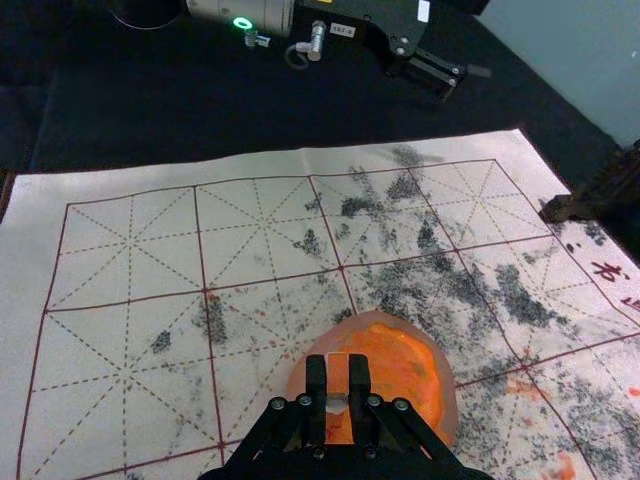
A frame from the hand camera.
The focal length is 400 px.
Depth check: is the spot at x=267, y=76 in front of the dish located at x=448, y=395 from the camera's point of view? Write 1 for yes and 0 for no.
Answer: 0
Looking at this photo, what's the depth of the spot at x=350, y=318?
Answer: 0.255 meters
What's the z-distance of the spot at x=159, y=160 from the camera?
Answer: 0.347 meters
depth check: the spot at x=339, y=16 beyond the spot at x=51, y=350? Write 1 for yes and 0 for no.
Answer: 1
What's the distance to the spot at x=261, y=390 from the camera position?
Answer: 0.234 meters
How far do you reckon the spot at x=261, y=390 is from the dish located at x=448, y=395?
Answer: 0.110 meters
the depth at the spot at x=322, y=322?
Answer: 0.266 meters
